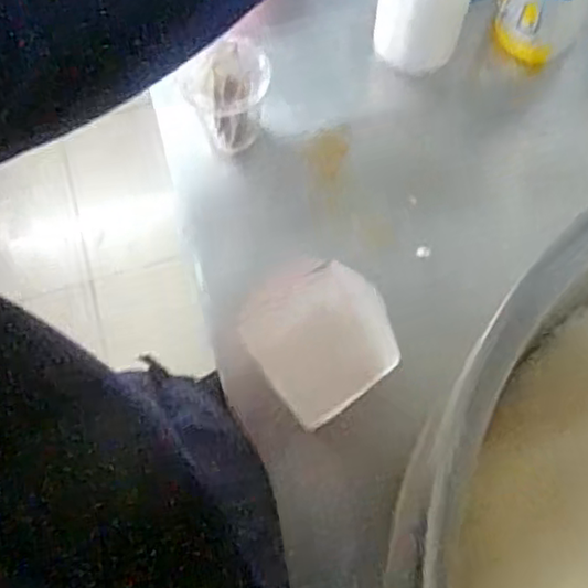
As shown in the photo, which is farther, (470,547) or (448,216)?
(448,216)

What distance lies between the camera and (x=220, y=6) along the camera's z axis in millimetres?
253

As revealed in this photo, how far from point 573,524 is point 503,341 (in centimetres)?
12.1

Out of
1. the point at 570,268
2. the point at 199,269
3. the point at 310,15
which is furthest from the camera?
the point at 310,15

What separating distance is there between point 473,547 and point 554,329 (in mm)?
134

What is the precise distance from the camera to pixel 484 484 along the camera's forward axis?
0.415 metres

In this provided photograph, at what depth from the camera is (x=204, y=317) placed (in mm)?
755

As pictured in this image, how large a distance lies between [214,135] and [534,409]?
0.443m

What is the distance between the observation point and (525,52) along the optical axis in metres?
0.785

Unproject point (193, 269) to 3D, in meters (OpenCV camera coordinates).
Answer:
(-0.101, -0.025, 0.750)

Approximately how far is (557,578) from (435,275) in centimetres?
38.2

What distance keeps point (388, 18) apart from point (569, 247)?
1.561ft

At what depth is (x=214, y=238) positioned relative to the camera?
752mm

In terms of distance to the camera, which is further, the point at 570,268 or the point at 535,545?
the point at 535,545

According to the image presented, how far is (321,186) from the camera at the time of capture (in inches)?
30.46

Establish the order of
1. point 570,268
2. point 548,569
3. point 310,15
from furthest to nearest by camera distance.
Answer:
point 310,15, point 548,569, point 570,268

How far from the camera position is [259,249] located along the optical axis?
0.756 meters

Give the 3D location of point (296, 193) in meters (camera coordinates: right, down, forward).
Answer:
(0.002, -0.103, 0.765)

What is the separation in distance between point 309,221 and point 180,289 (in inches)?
5.81

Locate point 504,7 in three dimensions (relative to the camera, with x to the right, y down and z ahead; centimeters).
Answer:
(21.9, -29.8, 76.8)

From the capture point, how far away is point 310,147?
2.571 ft

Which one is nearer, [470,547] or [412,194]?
[470,547]

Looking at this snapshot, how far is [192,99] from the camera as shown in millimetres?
718
